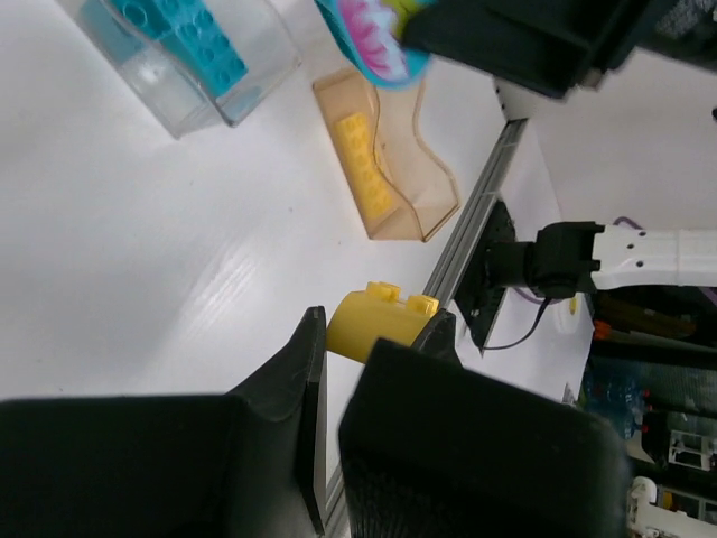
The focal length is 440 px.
the point at (166, 124) observed depth: 28 cm
the point at (376, 91)/the point at (697, 168) closer to camera: The point at (376, 91)
estimated depth of the point at (117, 290): 26 cm
